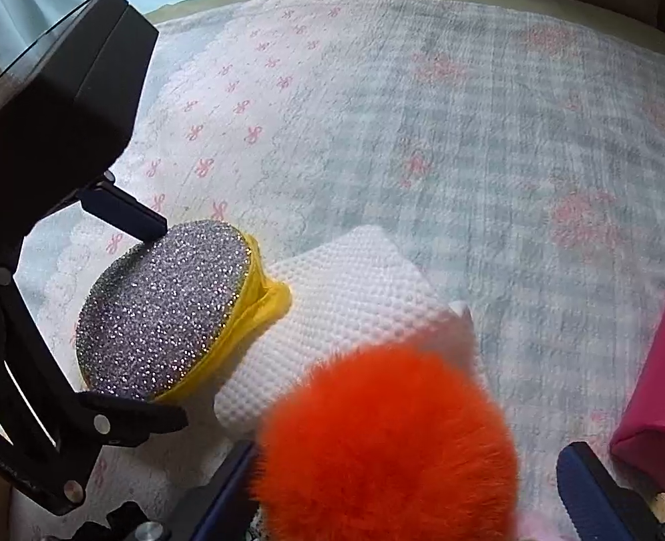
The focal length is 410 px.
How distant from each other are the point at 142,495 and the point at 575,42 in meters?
0.435

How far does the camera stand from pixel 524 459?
12.8cm

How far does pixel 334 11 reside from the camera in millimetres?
340

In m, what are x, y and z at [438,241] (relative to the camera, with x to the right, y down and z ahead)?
(0.049, -0.014, 0.185)

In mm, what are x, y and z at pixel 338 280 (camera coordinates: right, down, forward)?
(2, 4, 159)

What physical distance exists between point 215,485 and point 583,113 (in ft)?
0.921

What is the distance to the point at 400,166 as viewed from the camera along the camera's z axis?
0.215 meters

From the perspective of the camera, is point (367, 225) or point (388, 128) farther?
point (388, 128)

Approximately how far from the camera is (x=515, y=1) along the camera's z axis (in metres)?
0.332

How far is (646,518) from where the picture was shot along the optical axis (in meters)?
0.055

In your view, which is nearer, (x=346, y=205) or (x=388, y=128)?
(x=346, y=205)

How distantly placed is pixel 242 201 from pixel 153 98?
0.186m

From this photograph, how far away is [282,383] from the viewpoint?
0.137m

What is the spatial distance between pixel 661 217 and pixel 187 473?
271 mm

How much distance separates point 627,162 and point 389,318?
0.187m

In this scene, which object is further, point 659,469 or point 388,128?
point 388,128

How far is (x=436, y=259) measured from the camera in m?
0.181

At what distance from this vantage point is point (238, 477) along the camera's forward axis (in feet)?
0.283

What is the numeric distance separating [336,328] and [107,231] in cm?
18.8

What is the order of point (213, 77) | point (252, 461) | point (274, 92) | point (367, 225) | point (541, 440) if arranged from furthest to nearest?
1. point (213, 77)
2. point (274, 92)
3. point (367, 225)
4. point (541, 440)
5. point (252, 461)

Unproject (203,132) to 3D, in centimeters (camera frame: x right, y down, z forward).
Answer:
(-9.3, -9.8, 26.8)

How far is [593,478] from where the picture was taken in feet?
0.237

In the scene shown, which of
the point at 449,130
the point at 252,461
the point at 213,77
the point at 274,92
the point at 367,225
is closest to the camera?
the point at 252,461
